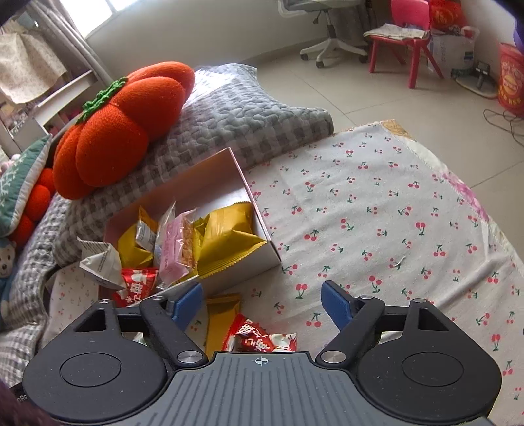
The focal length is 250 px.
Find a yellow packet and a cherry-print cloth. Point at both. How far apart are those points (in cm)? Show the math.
Yellow packet: at (224, 237), depth ≈ 23.6 cm
Cherry-print cloth: at (361, 209), depth ≈ 27.4 cm
Gap in the image plane ≈ 15.7 cm
Depth gap = 27.4 − 23.6 = 3.8 cm
Total distance = √(gap in the image plane² + depth gap²) = √(15.7² + 3.8²) = 16.2 cm
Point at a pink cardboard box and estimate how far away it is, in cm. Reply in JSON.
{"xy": [215, 182], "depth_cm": 38.3}
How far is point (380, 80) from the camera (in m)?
1.064
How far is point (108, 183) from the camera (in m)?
0.360
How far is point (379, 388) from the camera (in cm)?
4.2
